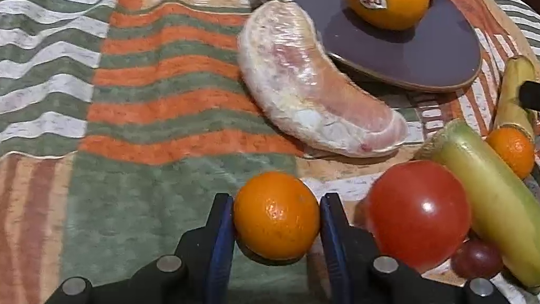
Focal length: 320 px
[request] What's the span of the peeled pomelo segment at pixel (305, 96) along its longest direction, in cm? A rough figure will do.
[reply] I'd put the peeled pomelo segment at pixel (305, 96) at 10 centimeters.
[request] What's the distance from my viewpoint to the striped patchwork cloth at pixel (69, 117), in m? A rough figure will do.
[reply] Roughly 0.14 meters from the viewpoint.
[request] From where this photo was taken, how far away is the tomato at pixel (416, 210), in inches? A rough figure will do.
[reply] Looks like 4 inches.
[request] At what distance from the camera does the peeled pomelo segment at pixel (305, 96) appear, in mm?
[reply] It's about 157 millimeters away.
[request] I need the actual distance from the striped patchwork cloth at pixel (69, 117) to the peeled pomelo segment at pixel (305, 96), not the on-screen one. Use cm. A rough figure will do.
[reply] 12 centimeters or so.
